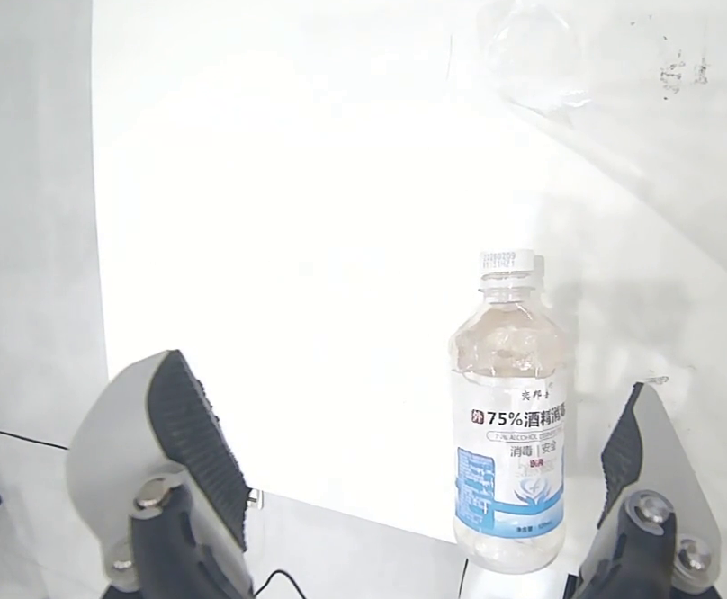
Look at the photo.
### Give me the range from the camera to the spot at x=508, y=34. Measure in mm. Tell me briefly.
Somewhere near 252 mm.

### Report the depth value at the spot at x=396, y=546. Measure in mm. Answer in a sentence.
It's about 990 mm away.

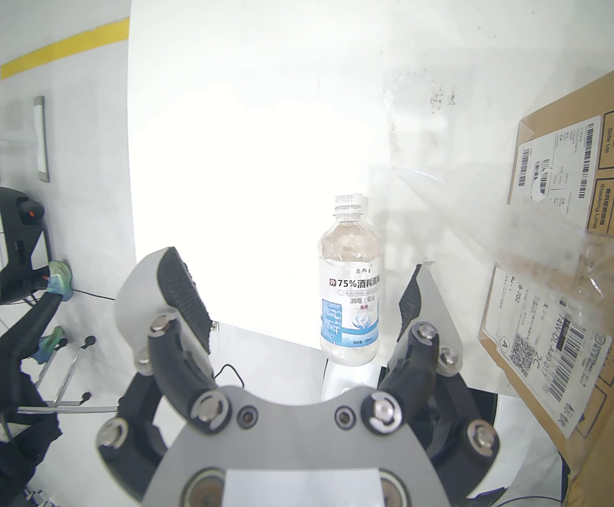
### Give me the range from the camera to the spot at x=249, y=46. Measure in mm. Tell me briefly.
Somewhere near 253 mm.

### Report the depth value at the spot at x=92, y=457. Measure in mm. Answer in a sentence.
It's about 1791 mm away.

